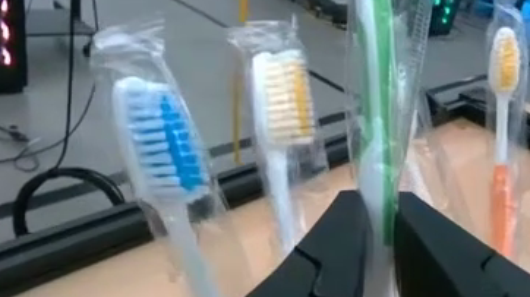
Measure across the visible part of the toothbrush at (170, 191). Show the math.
Real size ≈ 1.6 cm
Opposite edges: (141, 200), (210, 179)
Apparent size = √((210 - 141)² + (200 - 179)²) = 72 px
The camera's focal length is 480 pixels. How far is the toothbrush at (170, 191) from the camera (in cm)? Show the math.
Distance = focal length × real size / apparent size = 480 × 1.6 / 72 = 10.7 cm
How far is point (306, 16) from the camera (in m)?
4.212
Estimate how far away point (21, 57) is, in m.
2.027
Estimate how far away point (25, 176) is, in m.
1.568
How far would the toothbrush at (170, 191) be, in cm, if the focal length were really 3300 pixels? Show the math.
Distance = focal length × real size / apparent size = 3300 × 1.6 / 72 = 73.3 cm
